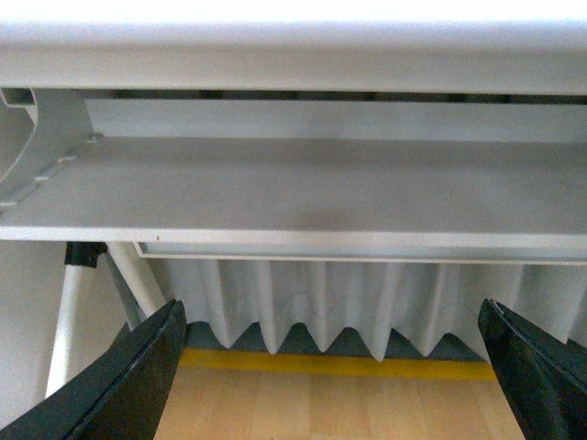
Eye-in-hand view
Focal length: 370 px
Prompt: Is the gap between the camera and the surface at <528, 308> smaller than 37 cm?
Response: no

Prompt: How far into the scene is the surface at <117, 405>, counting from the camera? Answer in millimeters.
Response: Estimated at 69 mm.

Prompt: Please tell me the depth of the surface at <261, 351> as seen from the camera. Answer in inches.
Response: It's 31.5 in away.

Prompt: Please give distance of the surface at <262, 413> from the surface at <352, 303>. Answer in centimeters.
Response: Roughly 29.7 cm in a straight line.

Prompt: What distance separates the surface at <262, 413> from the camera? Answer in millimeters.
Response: I'd estimate 741 mm.

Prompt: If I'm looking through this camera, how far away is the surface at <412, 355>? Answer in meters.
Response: Close to 0.779 m.

